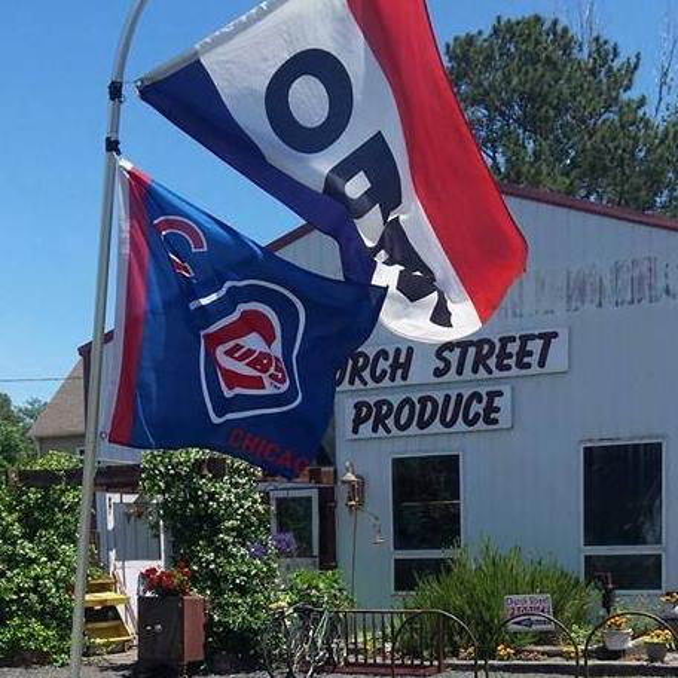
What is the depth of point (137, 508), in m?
15.820
